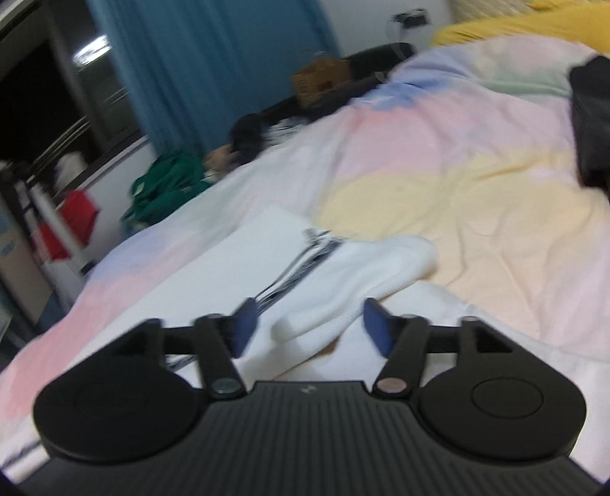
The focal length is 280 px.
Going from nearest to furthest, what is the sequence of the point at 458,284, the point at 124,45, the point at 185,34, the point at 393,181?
the point at 458,284, the point at 393,181, the point at 124,45, the point at 185,34

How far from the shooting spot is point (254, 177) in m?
0.508

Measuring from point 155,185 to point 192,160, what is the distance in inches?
9.72

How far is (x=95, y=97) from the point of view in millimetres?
1224

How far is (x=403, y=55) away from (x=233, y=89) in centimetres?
100.6

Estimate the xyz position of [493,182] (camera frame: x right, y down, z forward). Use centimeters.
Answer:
(20.2, -6.1, 26.0)

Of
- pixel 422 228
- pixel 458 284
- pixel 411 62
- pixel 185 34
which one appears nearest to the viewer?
pixel 458 284

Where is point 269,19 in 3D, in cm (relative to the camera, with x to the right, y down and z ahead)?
(-25.8, -142.7, 143.4)

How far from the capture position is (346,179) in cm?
39.2

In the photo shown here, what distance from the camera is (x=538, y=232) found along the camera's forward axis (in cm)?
18.9

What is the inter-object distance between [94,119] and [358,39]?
5.868 feet

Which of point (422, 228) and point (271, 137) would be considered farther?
point (271, 137)

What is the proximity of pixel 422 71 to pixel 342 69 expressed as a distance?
1.002m

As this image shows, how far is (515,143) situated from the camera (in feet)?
0.927

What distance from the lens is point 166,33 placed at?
1.150 metres

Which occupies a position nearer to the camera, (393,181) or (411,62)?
(393,181)

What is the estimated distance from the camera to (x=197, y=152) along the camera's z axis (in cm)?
150.3

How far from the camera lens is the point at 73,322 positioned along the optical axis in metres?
0.365

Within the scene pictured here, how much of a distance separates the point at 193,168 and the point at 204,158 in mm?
194

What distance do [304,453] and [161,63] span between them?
1756mm

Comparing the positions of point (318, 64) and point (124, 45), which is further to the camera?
point (318, 64)

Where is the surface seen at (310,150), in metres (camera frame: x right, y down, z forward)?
(0.002, -0.166, 0.516)

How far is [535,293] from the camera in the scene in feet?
0.509
